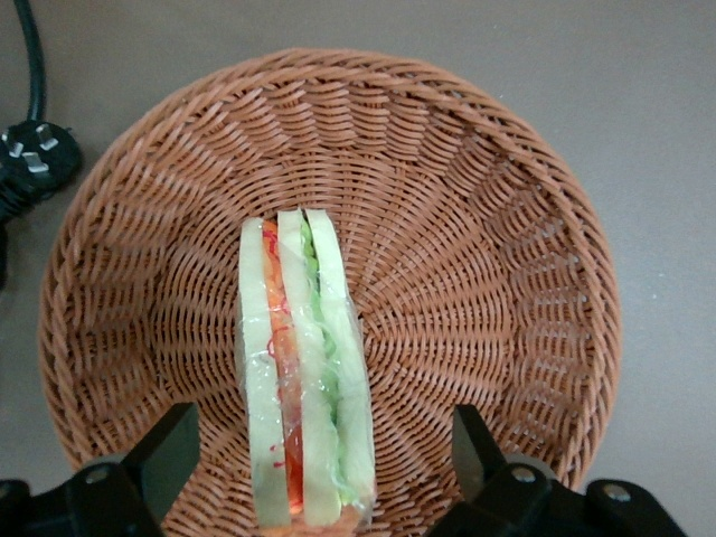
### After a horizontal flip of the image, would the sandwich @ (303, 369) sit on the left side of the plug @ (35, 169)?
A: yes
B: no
A

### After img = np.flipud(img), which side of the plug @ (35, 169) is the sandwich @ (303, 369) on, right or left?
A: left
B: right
B

